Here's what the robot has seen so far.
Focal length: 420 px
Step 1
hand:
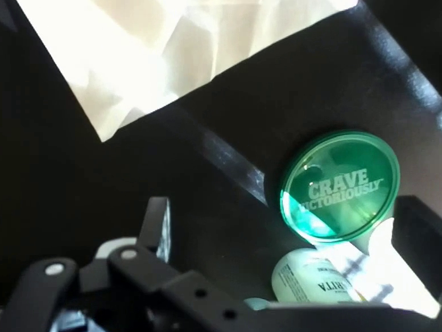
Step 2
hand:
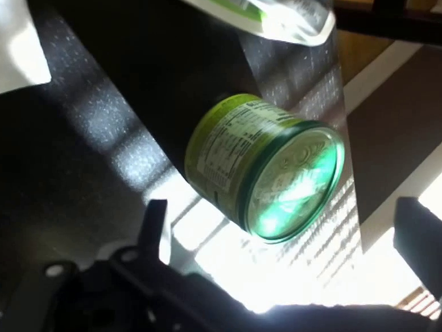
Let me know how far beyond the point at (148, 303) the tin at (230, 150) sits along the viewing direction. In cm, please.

about 16.1 centimeters

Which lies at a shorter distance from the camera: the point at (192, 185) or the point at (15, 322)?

the point at (15, 322)

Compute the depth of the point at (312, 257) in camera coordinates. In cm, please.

about 49.2 centimeters

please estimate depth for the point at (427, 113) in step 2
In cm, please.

about 149.2 centimeters

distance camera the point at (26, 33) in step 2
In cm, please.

about 19.0 centimeters

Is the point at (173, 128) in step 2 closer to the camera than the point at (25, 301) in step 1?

no

